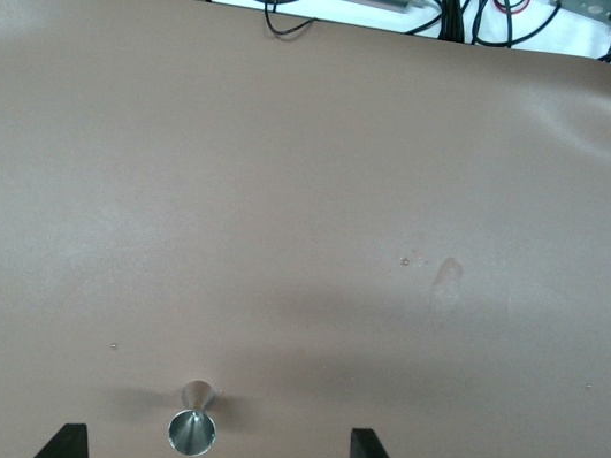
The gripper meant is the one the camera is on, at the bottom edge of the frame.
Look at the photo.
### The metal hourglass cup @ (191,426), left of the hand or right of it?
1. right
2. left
2. left

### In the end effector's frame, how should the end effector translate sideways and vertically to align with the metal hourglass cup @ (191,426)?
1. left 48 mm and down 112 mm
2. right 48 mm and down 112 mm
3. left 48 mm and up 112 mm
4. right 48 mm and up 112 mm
1. left 48 mm and down 112 mm

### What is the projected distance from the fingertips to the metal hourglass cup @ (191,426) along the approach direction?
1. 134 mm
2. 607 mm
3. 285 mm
3. 285 mm

